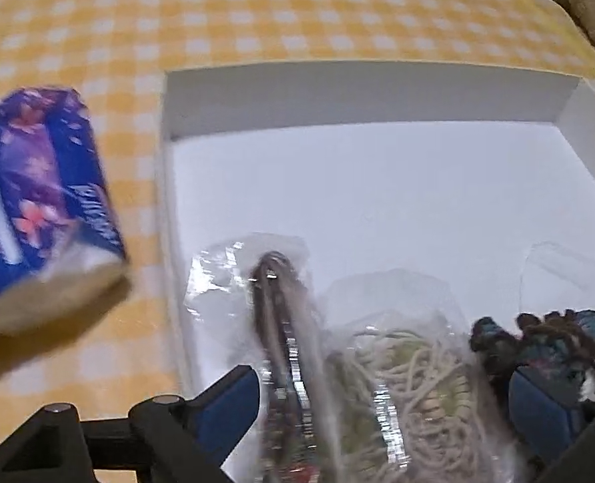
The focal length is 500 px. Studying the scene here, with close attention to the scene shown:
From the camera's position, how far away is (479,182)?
31.5cm

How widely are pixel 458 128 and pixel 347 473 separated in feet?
0.854

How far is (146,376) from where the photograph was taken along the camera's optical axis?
22.2cm

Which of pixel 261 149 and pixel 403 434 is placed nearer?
pixel 403 434

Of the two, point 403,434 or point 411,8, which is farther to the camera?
point 411,8

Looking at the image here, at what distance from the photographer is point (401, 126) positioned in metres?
0.336

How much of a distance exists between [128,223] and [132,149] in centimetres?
5.6

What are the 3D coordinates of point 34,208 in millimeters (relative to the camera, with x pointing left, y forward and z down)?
(125, 211, -16)

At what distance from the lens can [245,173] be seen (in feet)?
0.962

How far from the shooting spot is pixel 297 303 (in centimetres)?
22.9

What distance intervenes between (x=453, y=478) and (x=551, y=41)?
493 mm

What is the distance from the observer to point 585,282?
0.268 meters

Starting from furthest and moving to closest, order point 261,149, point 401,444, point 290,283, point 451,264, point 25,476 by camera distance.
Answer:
point 261,149
point 451,264
point 290,283
point 401,444
point 25,476

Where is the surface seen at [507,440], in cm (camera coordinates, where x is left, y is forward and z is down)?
(-8.6, 18.5, 8.5)

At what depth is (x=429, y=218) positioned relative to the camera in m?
0.289

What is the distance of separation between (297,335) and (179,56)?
243 mm

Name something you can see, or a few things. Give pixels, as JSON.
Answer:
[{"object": "cord bag", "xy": [278, 306]}]

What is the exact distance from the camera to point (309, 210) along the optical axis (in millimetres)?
281
